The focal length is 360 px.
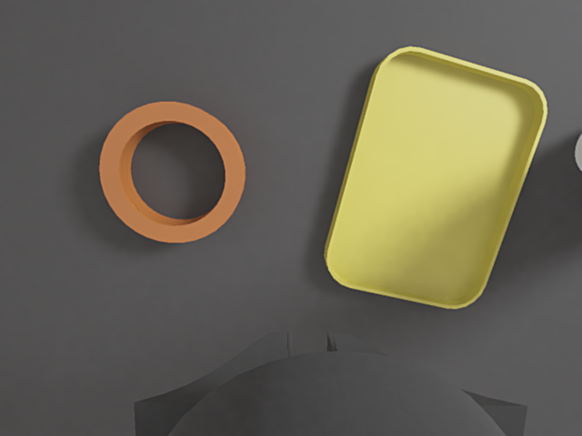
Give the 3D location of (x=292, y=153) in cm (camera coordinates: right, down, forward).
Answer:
(0.1, -5.2, 28.7)

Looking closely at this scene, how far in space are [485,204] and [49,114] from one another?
352 mm

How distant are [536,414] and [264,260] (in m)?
0.311

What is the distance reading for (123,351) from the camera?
31.0cm

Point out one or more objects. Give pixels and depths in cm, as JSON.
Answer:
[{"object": "tray", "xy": [433, 178], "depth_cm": 29.6}]

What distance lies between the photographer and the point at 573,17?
0.282 meters

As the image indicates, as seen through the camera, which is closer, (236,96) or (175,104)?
(175,104)

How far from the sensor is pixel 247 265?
11.91 inches

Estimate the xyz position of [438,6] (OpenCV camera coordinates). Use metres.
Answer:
(0.112, -0.160, 0.273)

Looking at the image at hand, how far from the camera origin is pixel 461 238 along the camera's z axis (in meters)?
0.308

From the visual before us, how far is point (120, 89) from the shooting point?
0.881 ft

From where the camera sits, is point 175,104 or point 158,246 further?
point 158,246

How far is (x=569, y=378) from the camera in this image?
347 millimetres

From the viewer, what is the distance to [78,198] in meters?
0.282

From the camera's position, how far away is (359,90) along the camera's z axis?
281mm

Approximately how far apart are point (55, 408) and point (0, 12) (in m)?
0.318

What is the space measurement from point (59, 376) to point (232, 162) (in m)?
0.242

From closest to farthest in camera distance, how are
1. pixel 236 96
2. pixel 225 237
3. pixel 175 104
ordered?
1. pixel 175 104
2. pixel 236 96
3. pixel 225 237
